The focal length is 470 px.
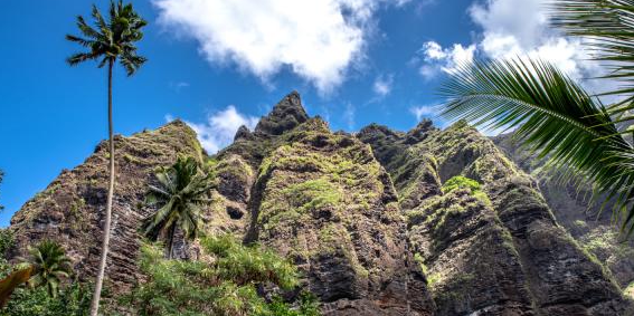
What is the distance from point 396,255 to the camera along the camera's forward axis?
227ft

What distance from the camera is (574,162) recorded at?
4.00 meters

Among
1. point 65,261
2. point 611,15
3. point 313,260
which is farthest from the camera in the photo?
point 313,260

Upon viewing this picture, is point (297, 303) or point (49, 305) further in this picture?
point (297, 303)

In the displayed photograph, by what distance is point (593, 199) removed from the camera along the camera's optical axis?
11.5ft

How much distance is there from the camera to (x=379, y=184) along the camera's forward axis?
79.9 metres

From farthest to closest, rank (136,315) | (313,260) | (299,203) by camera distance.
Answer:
1. (299,203)
2. (313,260)
3. (136,315)

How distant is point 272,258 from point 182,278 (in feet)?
19.1

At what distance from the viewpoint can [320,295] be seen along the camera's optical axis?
57.9m

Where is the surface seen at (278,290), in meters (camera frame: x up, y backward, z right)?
(-15.91, -55.78, -4.55)

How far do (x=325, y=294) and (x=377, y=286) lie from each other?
313 inches

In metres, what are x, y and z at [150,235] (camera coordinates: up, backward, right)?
(-6.21, -37.49, -13.41)

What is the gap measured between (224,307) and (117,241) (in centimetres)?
3918

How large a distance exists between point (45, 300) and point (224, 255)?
1211 cm

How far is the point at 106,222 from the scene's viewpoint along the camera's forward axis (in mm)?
25540

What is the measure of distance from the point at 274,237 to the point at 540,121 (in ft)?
209

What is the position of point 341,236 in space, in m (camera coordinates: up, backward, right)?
(-10.94, -65.21, 3.43)

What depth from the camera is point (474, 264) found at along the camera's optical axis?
76.4 m

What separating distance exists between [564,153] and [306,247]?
61045 mm

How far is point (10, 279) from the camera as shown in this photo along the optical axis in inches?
96.8

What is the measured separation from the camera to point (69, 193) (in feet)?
196

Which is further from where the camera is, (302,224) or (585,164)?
(302,224)
